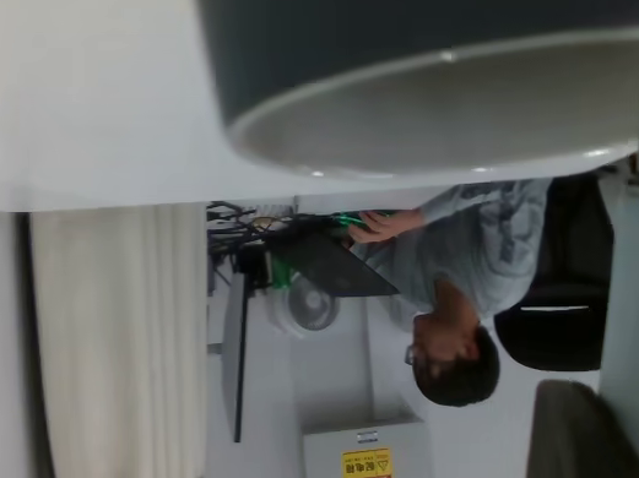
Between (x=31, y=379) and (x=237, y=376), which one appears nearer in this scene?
(x=31, y=379)

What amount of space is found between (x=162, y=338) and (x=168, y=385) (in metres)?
0.050

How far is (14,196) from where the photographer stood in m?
0.650

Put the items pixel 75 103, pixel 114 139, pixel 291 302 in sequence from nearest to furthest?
pixel 75 103
pixel 114 139
pixel 291 302

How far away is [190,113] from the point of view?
438 mm

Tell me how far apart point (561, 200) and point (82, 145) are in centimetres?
180.0

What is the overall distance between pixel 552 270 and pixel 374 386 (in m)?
1.102

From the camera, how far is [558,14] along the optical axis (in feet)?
0.254

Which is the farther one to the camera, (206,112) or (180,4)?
(206,112)

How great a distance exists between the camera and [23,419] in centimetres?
74.4

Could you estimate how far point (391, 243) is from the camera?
2.015m

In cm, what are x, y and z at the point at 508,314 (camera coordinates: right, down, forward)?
(57.0, 22.8, 225.4)

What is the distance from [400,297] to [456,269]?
0.234 m

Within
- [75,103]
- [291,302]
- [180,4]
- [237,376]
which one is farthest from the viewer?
[291,302]

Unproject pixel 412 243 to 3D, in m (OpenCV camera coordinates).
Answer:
(0.243, 0.011, 1.936)

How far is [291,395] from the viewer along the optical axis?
3011mm

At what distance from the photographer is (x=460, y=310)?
184.6 cm

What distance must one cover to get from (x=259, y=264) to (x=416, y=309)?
1.577 feet

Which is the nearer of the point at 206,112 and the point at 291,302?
the point at 206,112

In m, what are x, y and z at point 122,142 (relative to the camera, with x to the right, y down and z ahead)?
(-0.130, -0.064, 0.496)

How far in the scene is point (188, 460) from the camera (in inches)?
32.10

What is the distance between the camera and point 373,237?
1611mm

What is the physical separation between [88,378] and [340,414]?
2.367m
